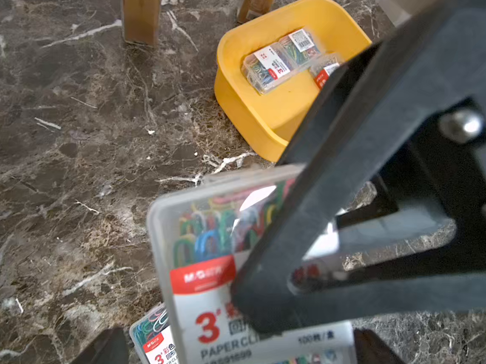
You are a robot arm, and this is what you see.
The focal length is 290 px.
<question>How far should the hand move laterally to line up with the held case @ (x=229, y=279)? (in mm)</question>
<answer>Left by 2 mm</answer>
<question>From the gripper's perspective, how far above or below its aim is the held case @ (x=229, y=279)? (in mm)</question>
<answer>Up by 32 mm</answer>
